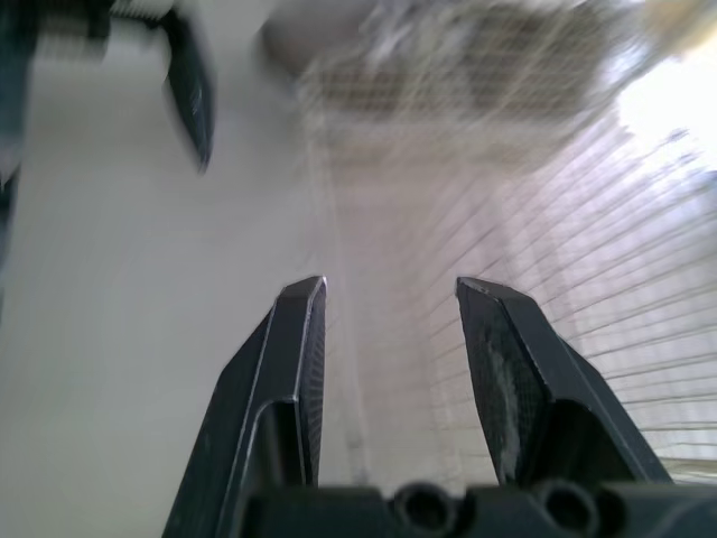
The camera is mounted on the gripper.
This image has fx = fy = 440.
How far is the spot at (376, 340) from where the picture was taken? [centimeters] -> 29.5cm.
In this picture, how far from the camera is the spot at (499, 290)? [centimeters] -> 8.4cm.
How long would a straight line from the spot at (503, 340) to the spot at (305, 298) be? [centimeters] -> 3.5cm.
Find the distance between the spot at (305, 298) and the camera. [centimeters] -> 7.9cm.
